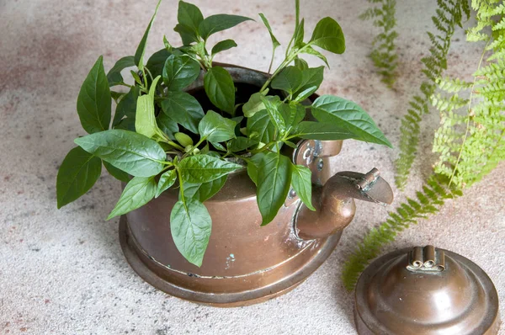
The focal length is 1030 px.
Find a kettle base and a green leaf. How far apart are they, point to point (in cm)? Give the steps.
Kettle base: at (218, 298), depth ≈ 103.9 cm
Green leaf: at (125, 151), depth ≈ 88.9 cm
Offset across the image ≈ 16.4 cm
Depth offset = 103.9 - 88.9 = 15.0 cm
Straight-line distance = √(offset across the image² + depth offset²) = √(16.4² + 15.0²) = 22.2 cm
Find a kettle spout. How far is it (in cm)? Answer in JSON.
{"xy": [340, 202], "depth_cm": 98.7}
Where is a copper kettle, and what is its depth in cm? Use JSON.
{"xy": [243, 236], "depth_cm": 98.9}
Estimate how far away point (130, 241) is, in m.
1.10
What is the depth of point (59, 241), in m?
1.13
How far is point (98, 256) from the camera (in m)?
1.11
